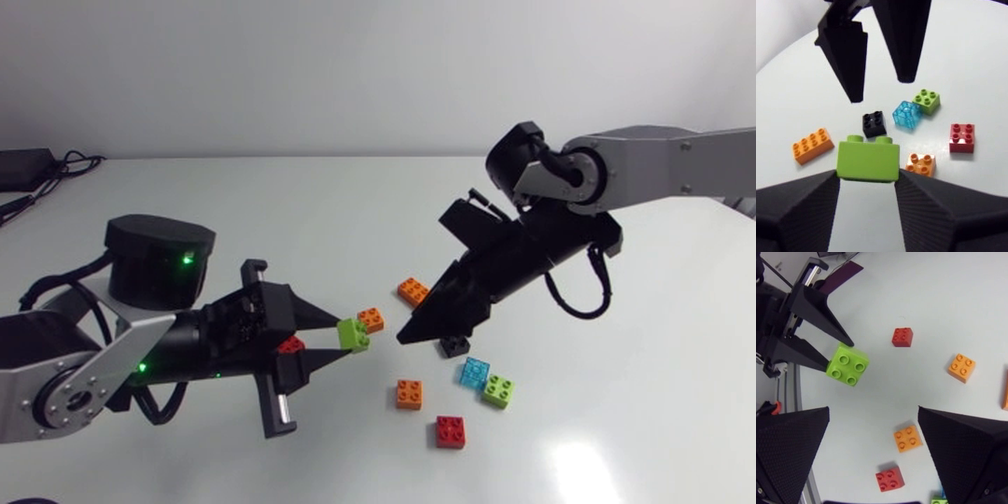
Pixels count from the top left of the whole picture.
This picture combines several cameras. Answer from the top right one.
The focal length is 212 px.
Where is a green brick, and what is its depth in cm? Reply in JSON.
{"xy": [868, 160], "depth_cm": 10.7}
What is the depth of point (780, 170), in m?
0.324
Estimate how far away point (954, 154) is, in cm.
24.5
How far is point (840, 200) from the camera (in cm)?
25.1
